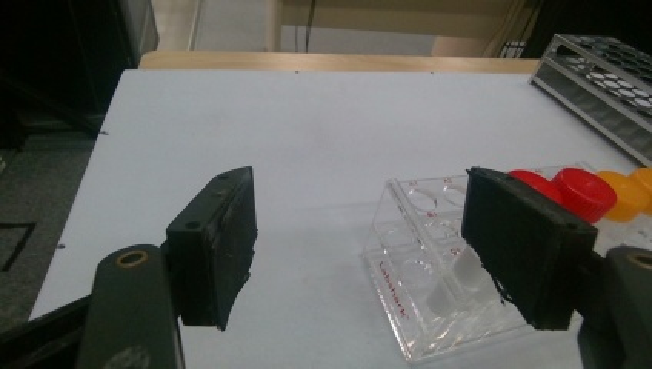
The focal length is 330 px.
For the log: distance between the red caps near x=572, y=188 and the point at x=409, y=88? No need to be exact.
Answer: about 35 cm
What's the front-to-back distance from the point at x=628, y=265 to the red caps near x=572, y=188, relative to the camera? No need to be exact.
Answer: about 6 cm
Which of the two, the point at x=42, y=157 or the point at x=236, y=319, is further from the camera?
Answer: the point at x=42, y=157
